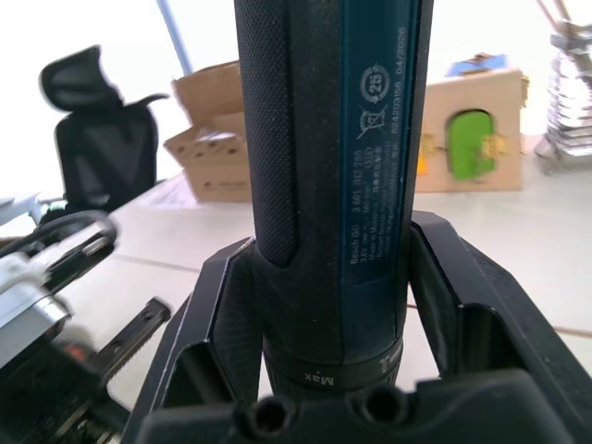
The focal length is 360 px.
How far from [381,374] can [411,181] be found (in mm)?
48

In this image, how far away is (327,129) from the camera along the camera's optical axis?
0.060 meters

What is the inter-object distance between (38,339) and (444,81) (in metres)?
0.406

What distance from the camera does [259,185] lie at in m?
0.071

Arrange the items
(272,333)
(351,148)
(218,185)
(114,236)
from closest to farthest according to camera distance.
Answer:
(351,148)
(272,333)
(114,236)
(218,185)

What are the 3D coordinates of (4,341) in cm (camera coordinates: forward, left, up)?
(11.0, 9.0, -3.8)

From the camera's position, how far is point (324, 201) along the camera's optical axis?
0.065 metres

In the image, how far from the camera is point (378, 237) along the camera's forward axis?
70 millimetres

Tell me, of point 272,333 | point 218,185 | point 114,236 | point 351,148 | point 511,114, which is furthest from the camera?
point 218,185

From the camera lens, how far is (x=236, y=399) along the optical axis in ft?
0.220

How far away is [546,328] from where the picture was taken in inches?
2.27

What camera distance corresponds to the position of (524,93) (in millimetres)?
382

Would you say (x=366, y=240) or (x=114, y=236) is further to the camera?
(x=114, y=236)

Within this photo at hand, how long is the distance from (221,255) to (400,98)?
52 millimetres

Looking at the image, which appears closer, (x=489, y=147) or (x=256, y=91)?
(x=256, y=91)

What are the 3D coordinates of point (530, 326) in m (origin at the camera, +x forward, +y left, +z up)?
(0.058, -0.037, -0.017)

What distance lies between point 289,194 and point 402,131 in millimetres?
23

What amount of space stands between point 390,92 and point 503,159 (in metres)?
0.411

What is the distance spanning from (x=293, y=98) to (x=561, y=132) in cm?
45.9

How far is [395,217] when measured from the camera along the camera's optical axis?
7.0cm

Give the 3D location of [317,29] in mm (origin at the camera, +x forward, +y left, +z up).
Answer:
(56, -3, 29)

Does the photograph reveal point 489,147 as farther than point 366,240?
Yes

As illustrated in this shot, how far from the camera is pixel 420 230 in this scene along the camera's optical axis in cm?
7.8
